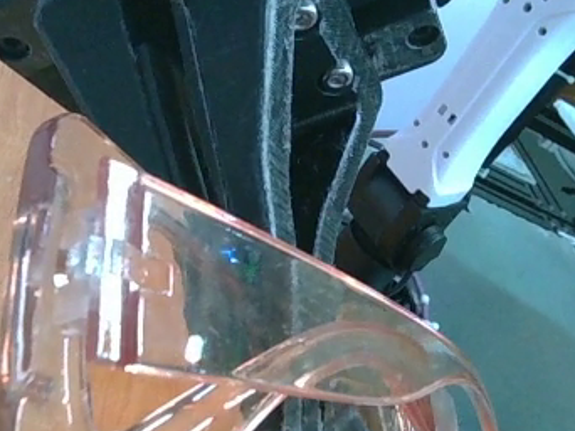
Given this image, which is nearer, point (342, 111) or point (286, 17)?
point (286, 17)

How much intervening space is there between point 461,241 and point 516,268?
0.093 m

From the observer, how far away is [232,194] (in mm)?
105

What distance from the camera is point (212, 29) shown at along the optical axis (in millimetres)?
106

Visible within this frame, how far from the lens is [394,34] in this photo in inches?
5.85

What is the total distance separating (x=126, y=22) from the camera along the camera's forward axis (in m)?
0.112

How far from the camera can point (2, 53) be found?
135 millimetres

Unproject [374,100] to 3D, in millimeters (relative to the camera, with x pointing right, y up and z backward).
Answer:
(20, 27, -153)

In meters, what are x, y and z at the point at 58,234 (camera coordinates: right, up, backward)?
(-0.023, -0.002, -0.065)

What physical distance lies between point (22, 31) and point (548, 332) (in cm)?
77.0

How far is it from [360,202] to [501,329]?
0.972ft

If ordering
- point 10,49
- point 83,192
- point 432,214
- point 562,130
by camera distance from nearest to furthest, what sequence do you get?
point 83,192 < point 10,49 < point 432,214 < point 562,130

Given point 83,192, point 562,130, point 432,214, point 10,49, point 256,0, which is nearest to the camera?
point 83,192

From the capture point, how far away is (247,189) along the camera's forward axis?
0.341 feet

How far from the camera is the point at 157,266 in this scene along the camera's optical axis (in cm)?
7.2

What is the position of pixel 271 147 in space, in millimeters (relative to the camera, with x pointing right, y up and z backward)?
(-3, 11, -106)

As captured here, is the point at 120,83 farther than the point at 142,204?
Yes

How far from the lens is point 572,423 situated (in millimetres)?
676

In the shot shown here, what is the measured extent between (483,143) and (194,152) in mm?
385

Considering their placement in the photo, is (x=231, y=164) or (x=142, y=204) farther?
(x=231, y=164)

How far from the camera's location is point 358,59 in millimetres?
143

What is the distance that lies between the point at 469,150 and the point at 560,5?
0.381ft
